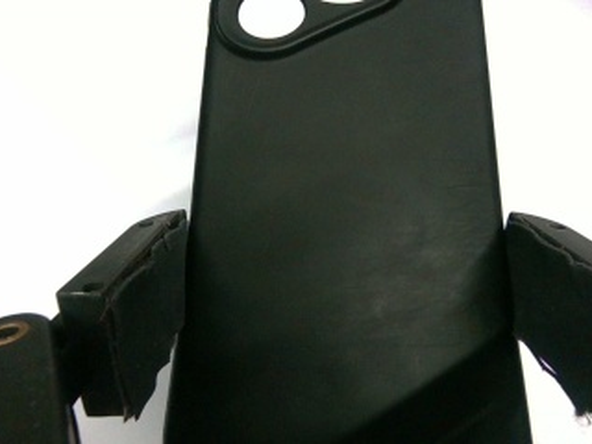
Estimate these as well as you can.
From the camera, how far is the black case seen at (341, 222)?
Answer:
0.087 metres.
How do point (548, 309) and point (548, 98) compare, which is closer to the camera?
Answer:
Point (548, 309).
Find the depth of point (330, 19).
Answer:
0.100 metres.
